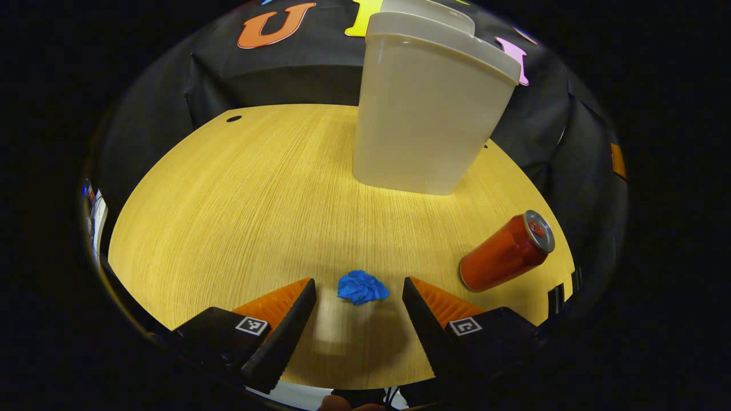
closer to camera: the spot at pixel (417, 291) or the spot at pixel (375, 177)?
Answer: The spot at pixel (417, 291) is closer.
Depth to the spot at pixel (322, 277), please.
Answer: I'd estimate 0.158 metres.
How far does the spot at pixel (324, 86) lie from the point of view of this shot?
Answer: 0.449 metres from the camera.
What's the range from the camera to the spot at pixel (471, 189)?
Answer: Roughly 0.283 metres.
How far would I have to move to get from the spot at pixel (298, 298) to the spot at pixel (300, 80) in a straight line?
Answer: That's roughly 0.646 metres.
